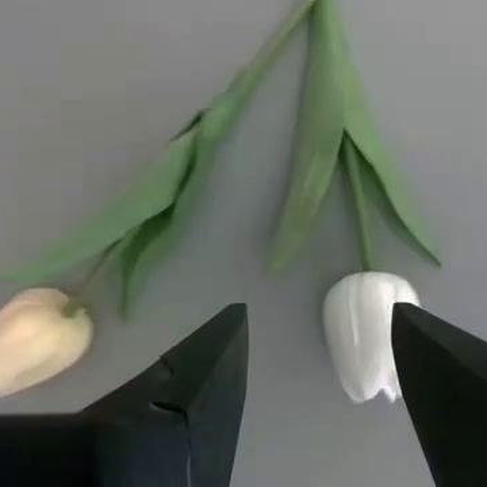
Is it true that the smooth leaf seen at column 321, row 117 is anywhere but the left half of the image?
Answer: Yes.
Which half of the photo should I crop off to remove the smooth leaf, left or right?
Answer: Right.
